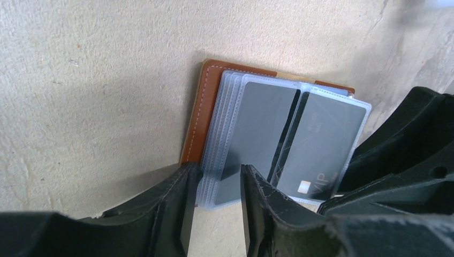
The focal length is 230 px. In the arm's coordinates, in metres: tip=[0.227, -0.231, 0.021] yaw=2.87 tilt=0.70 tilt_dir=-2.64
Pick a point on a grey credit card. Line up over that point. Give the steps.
Grey credit card: at (269, 100)
Where the gripper would land: (218, 168)
Gap right in the image ≈ 0.035 m
Gap up in the image ≈ 0.041 m
Image right, in the arm's axes = (cos(yaw), sin(yaw)) = (cos(2.87), sin(2.87)) = (-0.963, 0.268)
Image up, in the arm's axes = (-sin(yaw), cos(yaw)) = (-0.268, -0.963)
Move = gap right × image right + gap up × image up = 0.035 × (-0.963, 0.268) + 0.041 × (-0.268, -0.963) = (-0.045, -0.030) m
Goal = tip + move = (0.227, -0.231) + (-0.045, -0.030) = (0.182, -0.261) m
Length of the move = √((-0.045)² + (-0.030)²) = 0.054 m
Lined up to begin with (within 0.02 m)? 0.054 ≥ 0.02, so no
